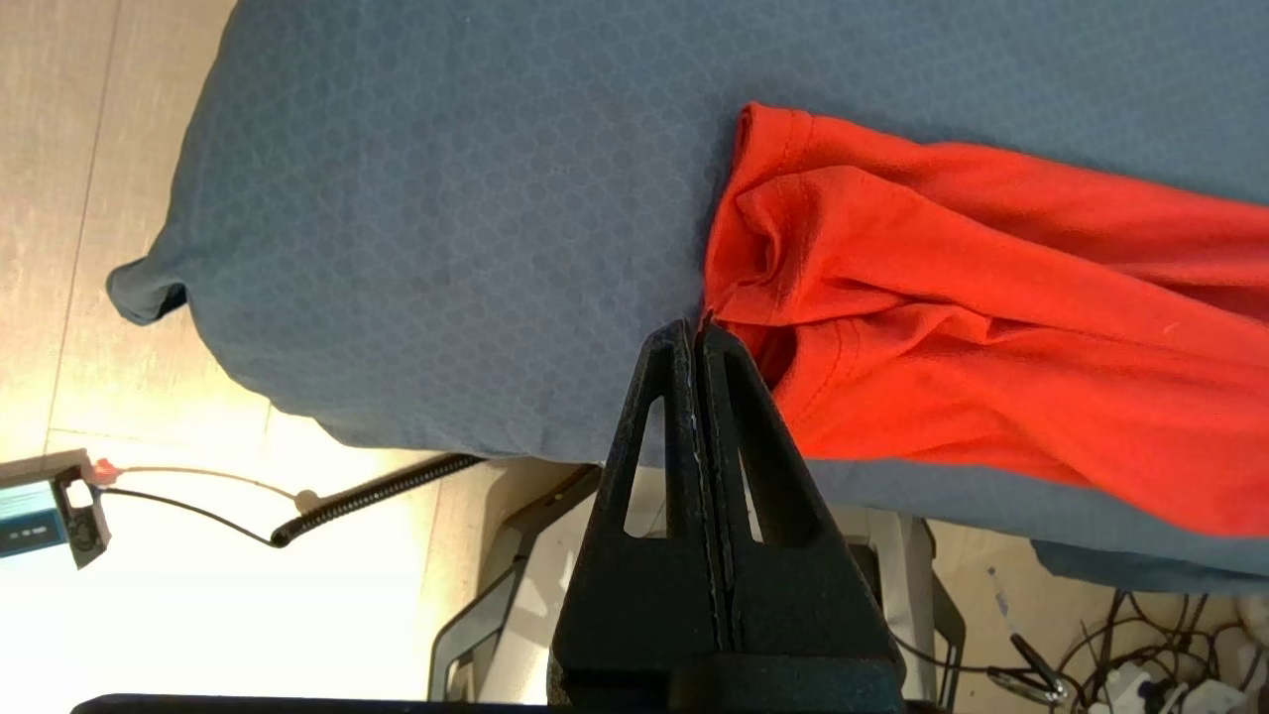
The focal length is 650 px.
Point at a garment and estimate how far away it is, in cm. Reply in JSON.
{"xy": [990, 326], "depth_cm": 25.1}
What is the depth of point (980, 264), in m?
0.233
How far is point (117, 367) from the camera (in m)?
0.677
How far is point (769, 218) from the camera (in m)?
0.209
